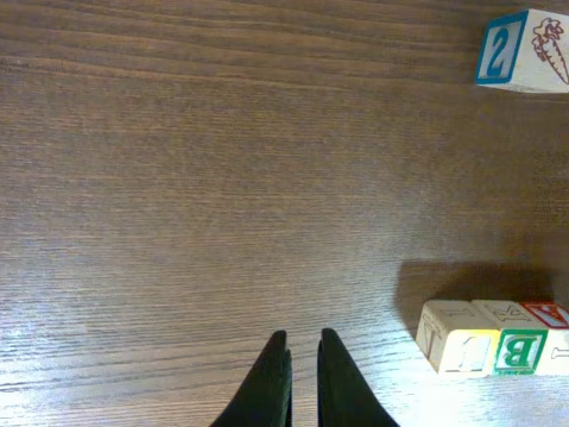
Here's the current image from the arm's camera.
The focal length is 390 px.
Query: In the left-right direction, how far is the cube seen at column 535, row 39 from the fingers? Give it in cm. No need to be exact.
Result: right: 10 centimetres
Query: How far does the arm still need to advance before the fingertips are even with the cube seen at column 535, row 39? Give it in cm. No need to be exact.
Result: approximately 10 centimetres
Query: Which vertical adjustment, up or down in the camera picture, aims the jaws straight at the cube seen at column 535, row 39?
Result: up
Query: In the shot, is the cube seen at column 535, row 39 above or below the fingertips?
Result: above
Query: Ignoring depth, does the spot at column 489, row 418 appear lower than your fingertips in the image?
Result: yes
